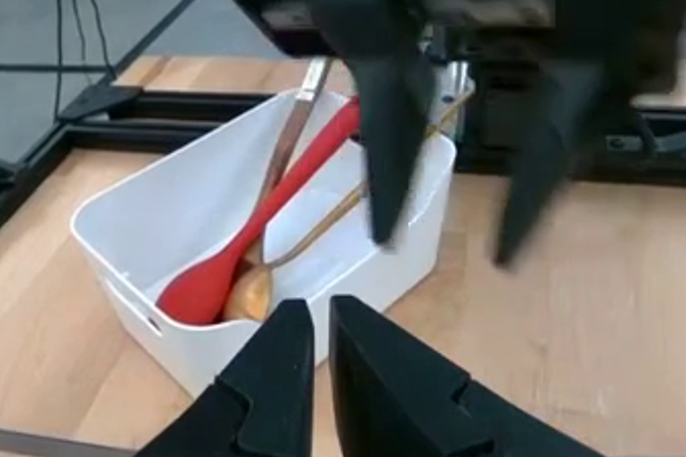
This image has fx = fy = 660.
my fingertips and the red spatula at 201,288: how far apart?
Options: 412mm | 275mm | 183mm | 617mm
275mm
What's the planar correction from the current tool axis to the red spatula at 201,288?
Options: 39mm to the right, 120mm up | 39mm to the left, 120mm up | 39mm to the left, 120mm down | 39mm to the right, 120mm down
39mm to the left, 120mm down
